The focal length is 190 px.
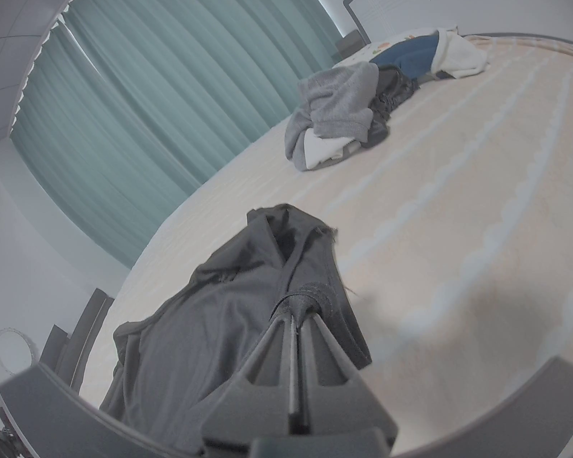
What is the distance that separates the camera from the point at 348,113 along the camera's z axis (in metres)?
0.227

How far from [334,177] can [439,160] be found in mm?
140

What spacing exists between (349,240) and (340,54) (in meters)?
1.683

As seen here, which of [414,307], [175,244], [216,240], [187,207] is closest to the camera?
[414,307]

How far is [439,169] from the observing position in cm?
15.1

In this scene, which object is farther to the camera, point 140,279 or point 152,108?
point 152,108

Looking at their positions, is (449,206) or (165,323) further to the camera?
(165,323)

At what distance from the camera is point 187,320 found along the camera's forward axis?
0.796 ft

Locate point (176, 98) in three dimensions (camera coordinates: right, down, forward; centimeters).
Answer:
(-85.8, -98.1, 110.6)

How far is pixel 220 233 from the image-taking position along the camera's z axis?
1.248ft

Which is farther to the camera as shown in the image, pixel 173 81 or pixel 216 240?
pixel 173 81

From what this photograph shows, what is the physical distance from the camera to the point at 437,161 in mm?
158

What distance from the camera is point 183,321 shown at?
24.6 centimetres

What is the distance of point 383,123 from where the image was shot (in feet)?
0.795

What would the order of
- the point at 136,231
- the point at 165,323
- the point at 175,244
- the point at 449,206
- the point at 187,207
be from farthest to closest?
the point at 136,231
the point at 187,207
the point at 175,244
the point at 165,323
the point at 449,206

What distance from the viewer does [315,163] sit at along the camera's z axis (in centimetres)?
29.0

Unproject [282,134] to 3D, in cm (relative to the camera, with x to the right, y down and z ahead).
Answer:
(-1.9, -39.3, 71.6)

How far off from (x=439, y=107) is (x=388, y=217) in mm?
241

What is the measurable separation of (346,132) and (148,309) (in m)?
0.551

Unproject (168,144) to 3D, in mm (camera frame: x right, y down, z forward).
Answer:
(-985, -686, 1302)

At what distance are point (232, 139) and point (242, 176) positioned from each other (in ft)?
3.205

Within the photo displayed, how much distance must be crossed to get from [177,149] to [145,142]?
0.302 meters

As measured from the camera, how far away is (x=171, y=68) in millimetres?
959
